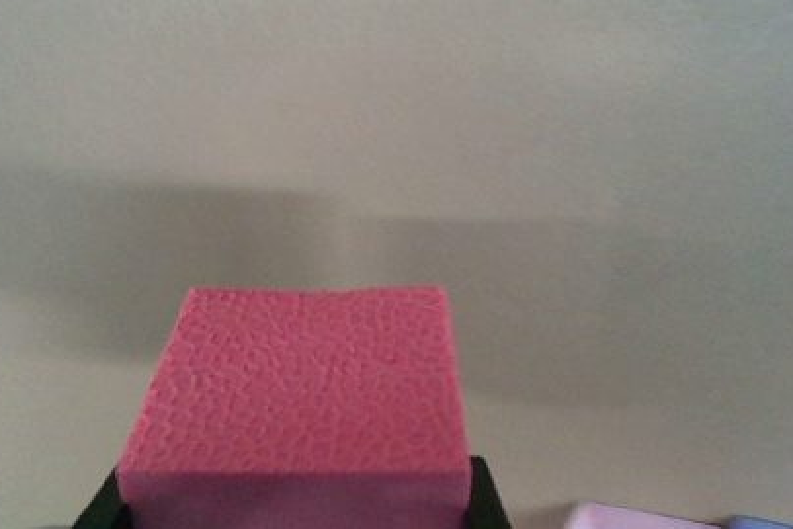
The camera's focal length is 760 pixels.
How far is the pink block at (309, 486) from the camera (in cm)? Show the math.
Physical size ≈ 5.8 cm
Opposite edges: (122, 486), (467, 486)
Size in the image = 467 - 122 = 345 px
Depth = focal length × physical size / size in the image = 760 × 5.8 / 345 = 12.8 cm
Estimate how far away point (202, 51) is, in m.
0.222
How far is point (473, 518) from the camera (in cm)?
13.0
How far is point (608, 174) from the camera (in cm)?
23.5
